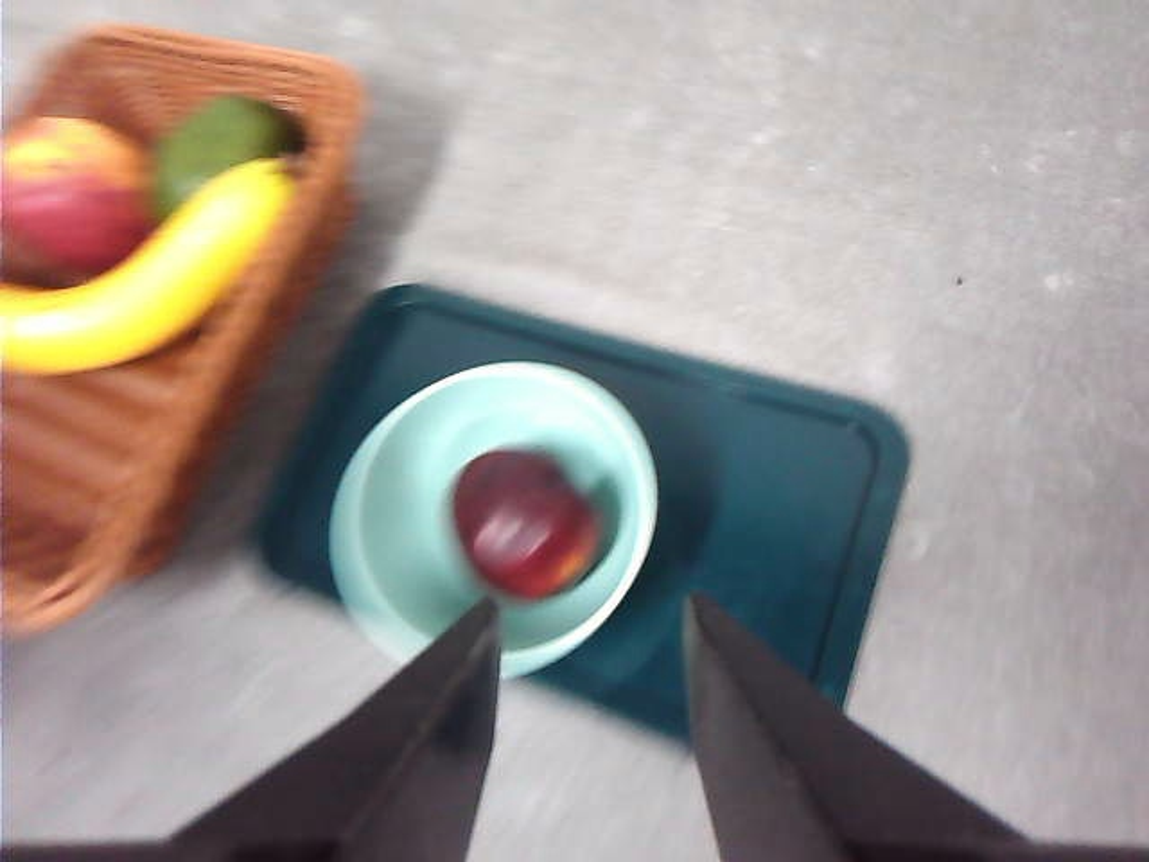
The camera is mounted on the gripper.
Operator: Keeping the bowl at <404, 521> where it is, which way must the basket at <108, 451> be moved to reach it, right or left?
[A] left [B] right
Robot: [B]
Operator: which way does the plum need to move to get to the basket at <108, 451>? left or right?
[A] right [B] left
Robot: [B]
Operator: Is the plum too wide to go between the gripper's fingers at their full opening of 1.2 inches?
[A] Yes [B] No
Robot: [A]
